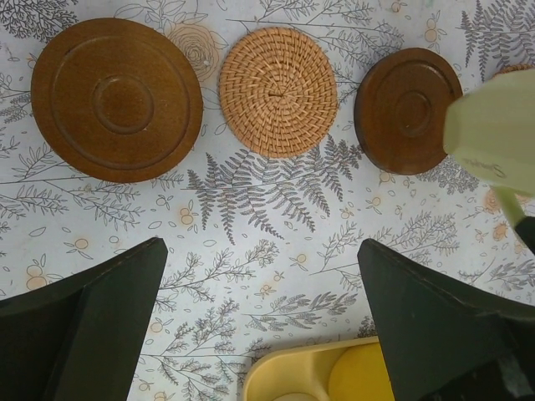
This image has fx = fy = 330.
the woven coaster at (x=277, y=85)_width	9.5 cm
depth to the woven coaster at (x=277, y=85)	25.3 cm
